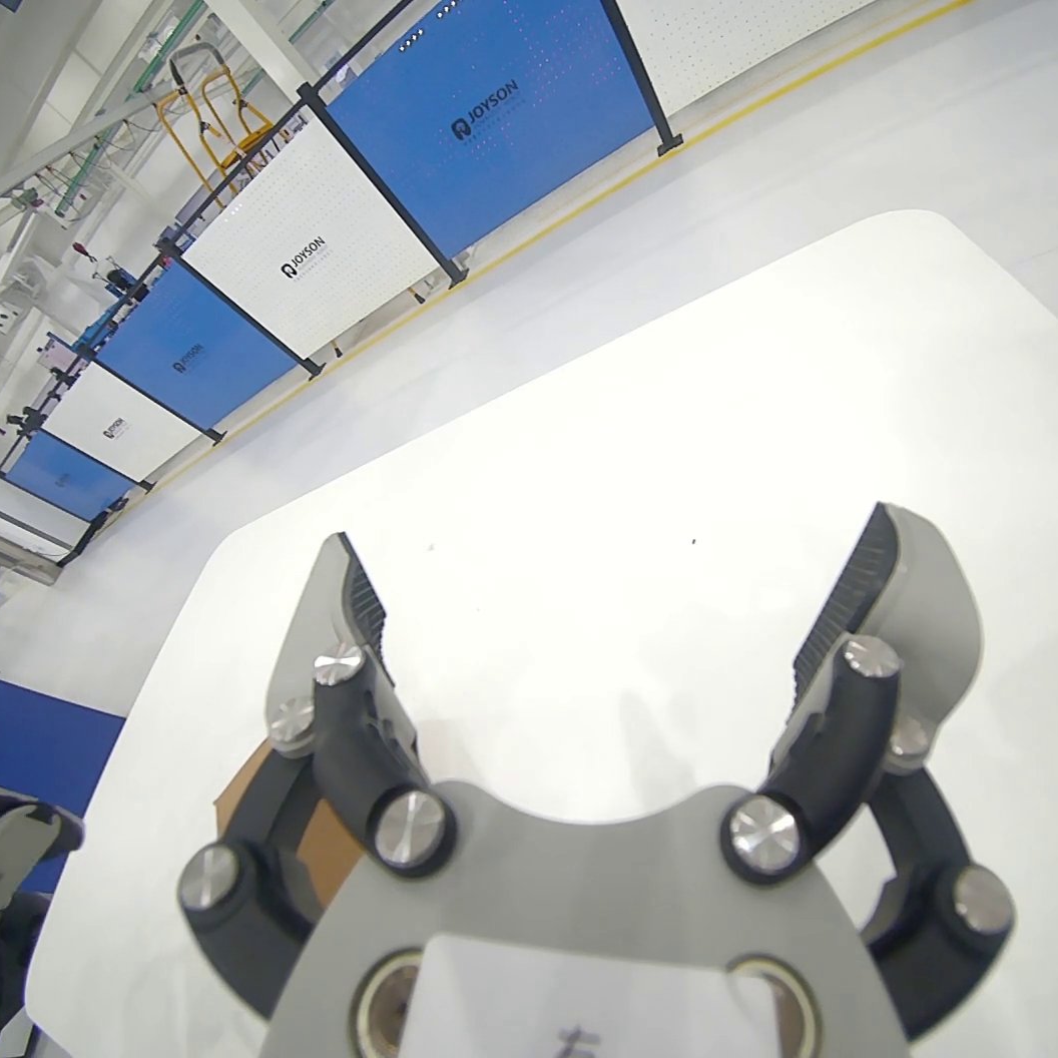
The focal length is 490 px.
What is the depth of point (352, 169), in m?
2.675
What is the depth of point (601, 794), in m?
0.249
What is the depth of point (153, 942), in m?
0.342
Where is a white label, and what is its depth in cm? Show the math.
Pixel: (480, 1001)
Edges: (413, 996), (771, 996)
Apparent size = 771 − 413 = 358 px
Real size ≈ 3.6 cm
Depth = focal length × real size / apparent size = 490 × 3.6 / 358 = 4.9 cm
